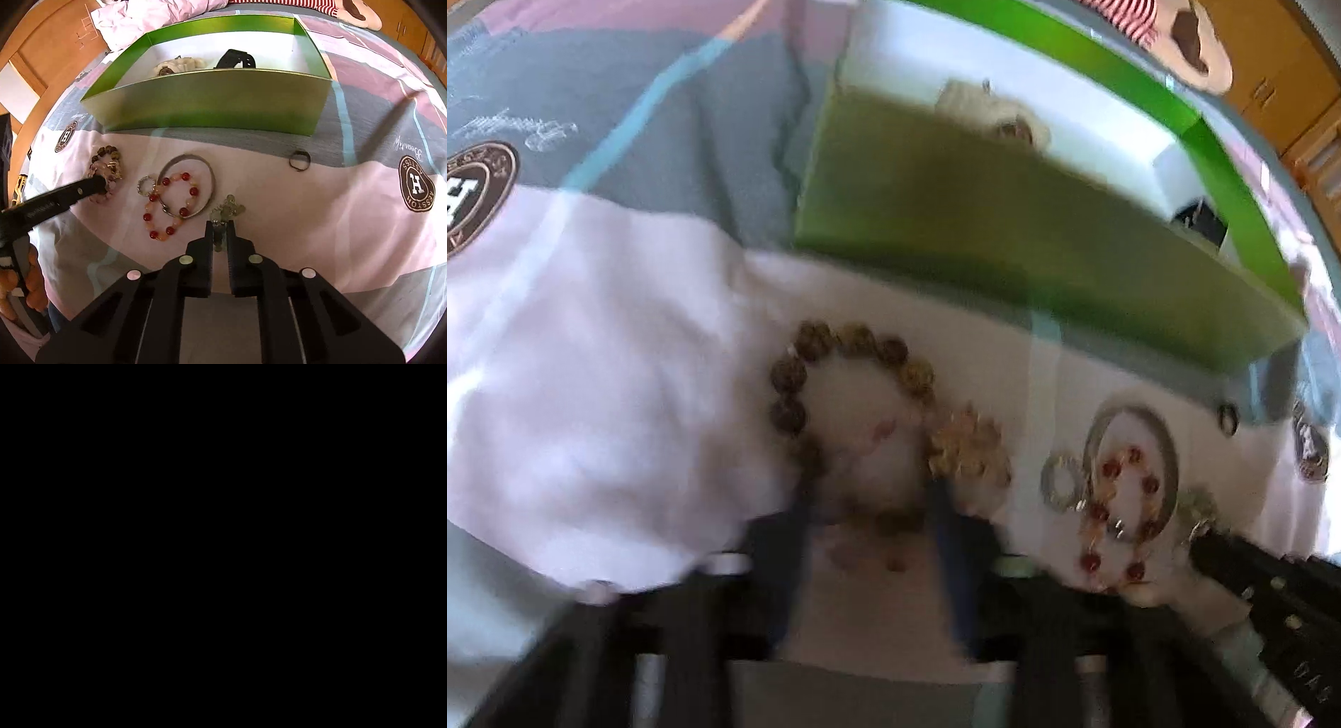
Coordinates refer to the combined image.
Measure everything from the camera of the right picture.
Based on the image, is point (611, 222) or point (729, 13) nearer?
point (611, 222)

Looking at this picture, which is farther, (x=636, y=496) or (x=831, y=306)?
(x=831, y=306)

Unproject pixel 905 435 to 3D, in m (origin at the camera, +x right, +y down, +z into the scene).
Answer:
(0.004, 0.023, 0.139)

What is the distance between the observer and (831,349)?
0.465 feet

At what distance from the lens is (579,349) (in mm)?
113

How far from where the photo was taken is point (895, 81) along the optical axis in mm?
224

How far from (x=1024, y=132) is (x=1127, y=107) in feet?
0.54

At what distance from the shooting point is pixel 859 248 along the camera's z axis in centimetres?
15.1

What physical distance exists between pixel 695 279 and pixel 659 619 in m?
0.11

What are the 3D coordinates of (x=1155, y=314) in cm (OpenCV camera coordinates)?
(11.9, -2.3, 17.2)

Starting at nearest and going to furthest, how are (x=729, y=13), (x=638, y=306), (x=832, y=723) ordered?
1. (x=832, y=723)
2. (x=638, y=306)
3. (x=729, y=13)

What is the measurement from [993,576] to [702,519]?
0.262ft

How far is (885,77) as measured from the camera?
0.733ft

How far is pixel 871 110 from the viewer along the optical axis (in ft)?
0.32

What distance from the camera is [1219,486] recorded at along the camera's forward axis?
7.27 inches

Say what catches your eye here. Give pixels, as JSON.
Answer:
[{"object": "brown bead bracelet", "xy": [848, 420]}]

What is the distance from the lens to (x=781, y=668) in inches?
3.89

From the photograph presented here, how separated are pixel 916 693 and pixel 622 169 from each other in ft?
0.73
